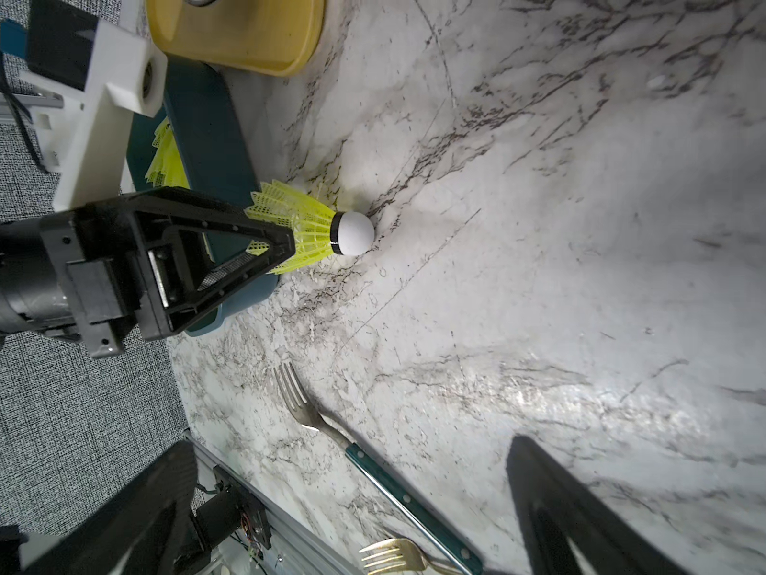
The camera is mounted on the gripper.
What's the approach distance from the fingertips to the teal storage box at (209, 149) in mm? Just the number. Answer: 224
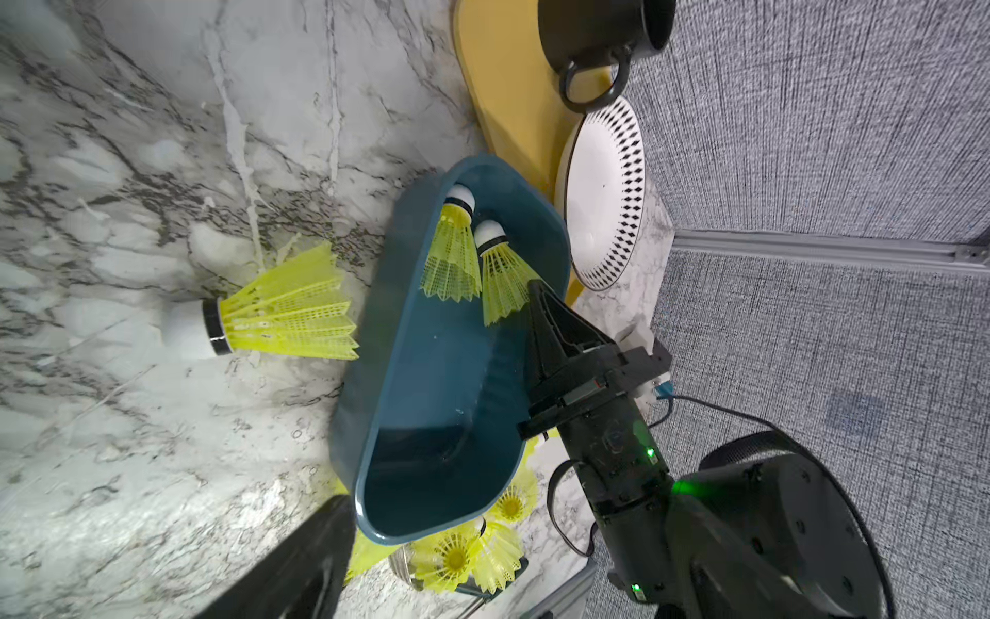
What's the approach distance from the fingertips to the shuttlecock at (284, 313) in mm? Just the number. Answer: 87
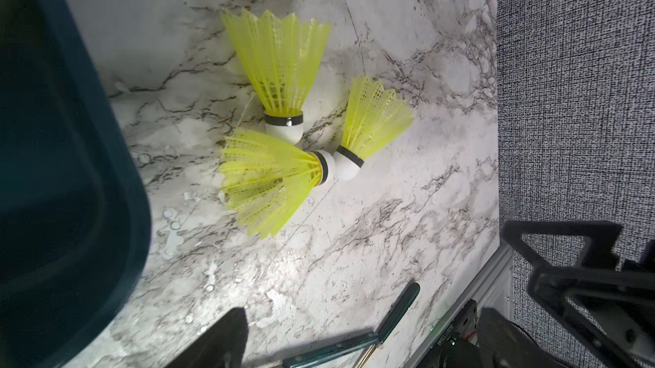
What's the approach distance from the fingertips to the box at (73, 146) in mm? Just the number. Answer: 50
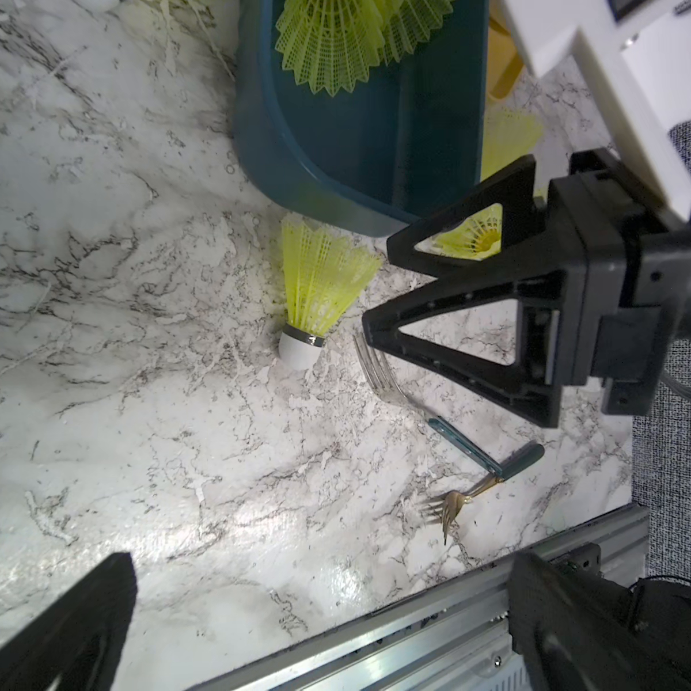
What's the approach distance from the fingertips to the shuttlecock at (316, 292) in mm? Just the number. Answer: 148
